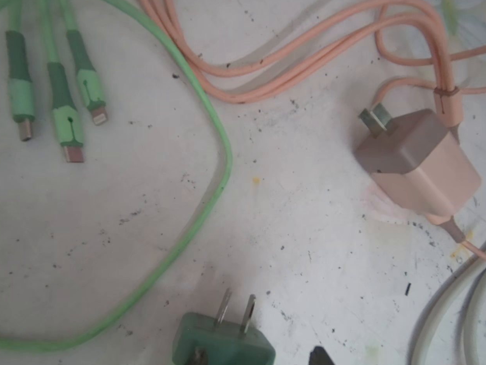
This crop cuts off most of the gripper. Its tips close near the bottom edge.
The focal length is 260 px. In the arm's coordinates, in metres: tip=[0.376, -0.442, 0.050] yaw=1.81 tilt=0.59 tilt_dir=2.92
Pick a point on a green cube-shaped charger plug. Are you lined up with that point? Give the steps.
Green cube-shaped charger plug: at (239, 349)
Going straight down, the gripper lands at: (254, 352)
Error right in the picture ≈ -0.006 m
Error up in the picture ≈ 0.001 m
Picture right, in the arm's axes = (cos(yaw), sin(yaw)) = (cos(1.81), sin(1.81)) = (-0.237, 0.972)
Picture up, in the arm's axes = (-sin(yaw), cos(yaw)) = (-0.972, -0.237)
Move = error right · picture right + error up · picture up = -0.006 · (-0.237, 0.972) + 0.001 · (-0.972, -0.237) = (0.000, -0.006) m
New position = tip + move = (0.376, -0.442) + (0.000, -0.006) = (0.376, -0.448) m
Distance to move = √(0.000² + (-0.006)²) = 0.006 m
Lined up (within 0.02 m)? 0.006 < 0.02, so yes
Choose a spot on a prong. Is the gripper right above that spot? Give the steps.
Prong: at (251, 298)
Going straight down, the gripper lands at: (254, 352)
Error right in the picture ≈ 0.006 m
Error up in the picture ≈ 0.013 m
Picture right, in the arm's axes = (cos(yaw), sin(yaw)) = (cos(1.81), sin(1.81)) = (-0.237, 0.972)
Picture up, in the arm's axes = (-sin(yaw), cos(yaw)) = (-0.972, -0.237)
Move = error right · picture right + error up · picture up = 0.006 · (-0.237, 0.972) + 0.013 · (-0.972, -0.237) = (-0.014, 0.003) m
New position = tip + move = (0.376, -0.442) + (-0.014, 0.003) = (0.362, -0.439) m
Distance to move = √((-0.014)² + 0.003²) = 0.014 m
Lined up (within 0.02 m)? 0.014 < 0.02, so yes
